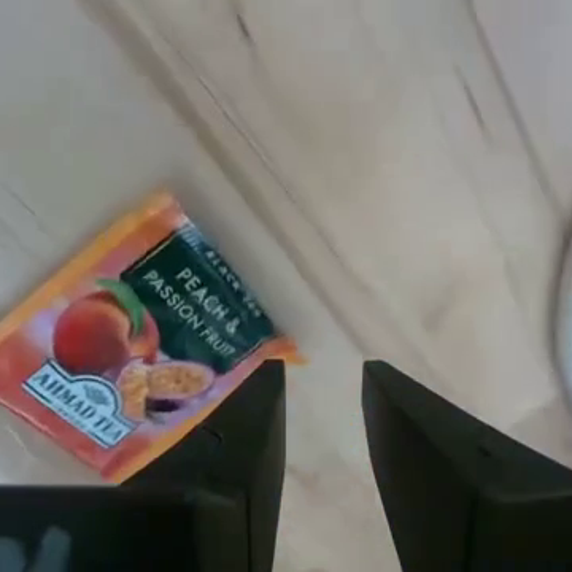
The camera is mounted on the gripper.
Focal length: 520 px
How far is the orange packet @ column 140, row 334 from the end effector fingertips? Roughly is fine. Looks like 0.06 metres.
